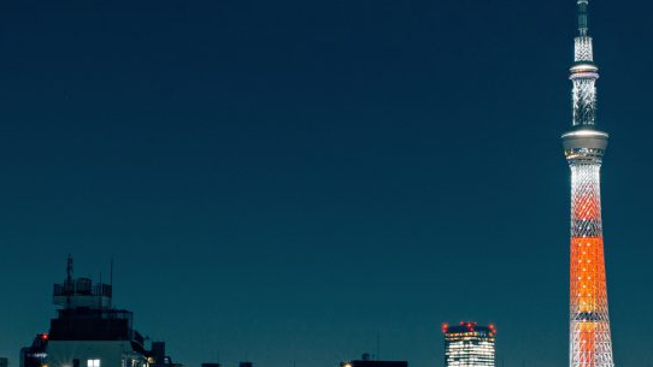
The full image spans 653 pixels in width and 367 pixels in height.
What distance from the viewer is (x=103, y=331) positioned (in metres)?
70.8

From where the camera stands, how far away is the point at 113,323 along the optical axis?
70.8 metres

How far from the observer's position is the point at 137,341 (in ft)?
250

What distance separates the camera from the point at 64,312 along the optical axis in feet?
250

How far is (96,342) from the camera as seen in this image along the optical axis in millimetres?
70858
